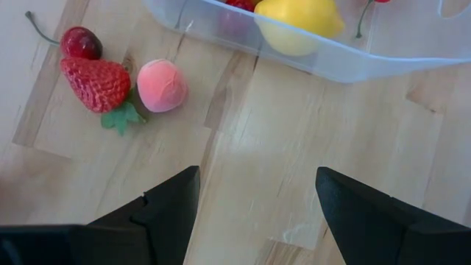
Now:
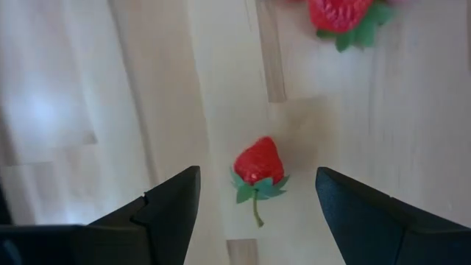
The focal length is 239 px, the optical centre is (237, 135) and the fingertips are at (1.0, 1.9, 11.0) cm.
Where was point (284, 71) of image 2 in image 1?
[44, 120]
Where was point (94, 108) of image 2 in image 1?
out of view
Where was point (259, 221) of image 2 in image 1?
out of view
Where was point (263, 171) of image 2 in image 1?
out of view
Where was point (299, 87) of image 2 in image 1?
[51, 143]
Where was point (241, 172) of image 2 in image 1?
out of view
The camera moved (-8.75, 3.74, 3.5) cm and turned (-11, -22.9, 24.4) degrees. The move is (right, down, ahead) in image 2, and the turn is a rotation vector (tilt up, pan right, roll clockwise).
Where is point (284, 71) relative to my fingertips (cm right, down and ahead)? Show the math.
Match in image 1: (44, 120)
Lens distortion: small
Without the rotation = (44, 120) rotated by (11, 22.9, -24.4) degrees = (166, 130)
Shift in x = 166 - 284 = -118 px
Pixels from centre = 166 - 237 = -71 px
Depth = (focal length * move right - pixels from centre * move ahead) / shift = (239 * (-8.75) - (-71) * 3.5) / (-118) = (-2091.25 - (-248.5)) / (-118) = -1842.75 / (-118) = 15.6 cm
Right of the camera = (x - centre x) * depth / focal length = (284 - 237) * 15.6 / 239 = 3.1 cm
Down from the camera = (y - centre y) * depth / focal length = (71 - 135) * 15.6 / 239 = -4.2 cm
Offset = (right, down, depth) - fingertips = (3.1, -4.2, 15.6) - (1.0, 1.9, 11.0) = (2.1, -6.1, 4.6) cm
Between the fingers? no
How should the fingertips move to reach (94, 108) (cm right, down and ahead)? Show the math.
Match in image 1: out of view, so can't triangulate
Depth ~ 17.9 cm
Right of the camera = (x - centre x) * depth / focal length = (94 - 237) * 17.9 / 239 = -10.7 cm
Down from the camera = (y - centre y) * depth / focal length = (108 - 135) * 17.9 / 239 = -2.0 cm
Offset = (right, down, depth) - fingertips = (-10.7, -2.0, 17.9) - (1.0, 1.9, 11.0) = (-11.7, -3.9, 6.9) cm
Between the fingers? no
